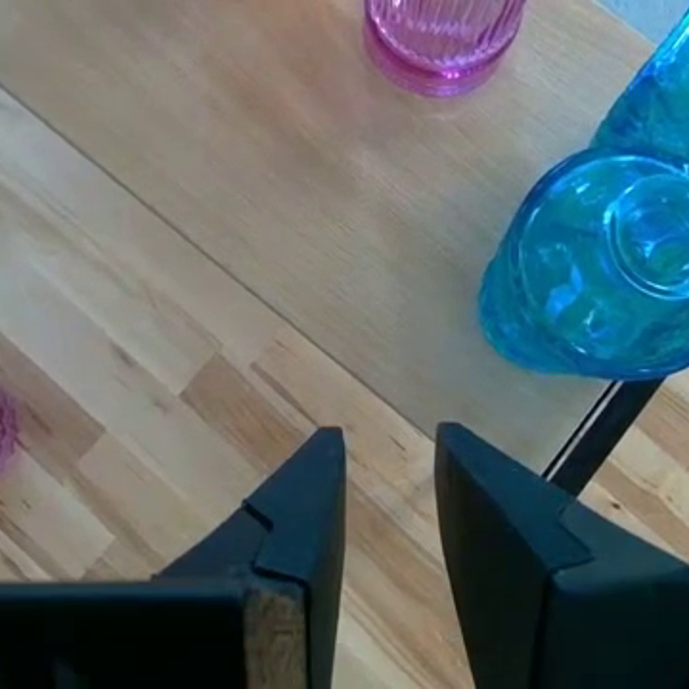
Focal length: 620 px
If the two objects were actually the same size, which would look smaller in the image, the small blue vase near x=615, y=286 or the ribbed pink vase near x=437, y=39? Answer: the ribbed pink vase
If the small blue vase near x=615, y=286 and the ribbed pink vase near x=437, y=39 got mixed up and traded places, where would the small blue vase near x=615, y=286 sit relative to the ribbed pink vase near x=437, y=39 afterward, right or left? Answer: left
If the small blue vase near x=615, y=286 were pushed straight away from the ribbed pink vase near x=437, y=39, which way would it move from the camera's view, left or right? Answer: right
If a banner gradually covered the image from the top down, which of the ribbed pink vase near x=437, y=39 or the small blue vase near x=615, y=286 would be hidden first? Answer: the ribbed pink vase
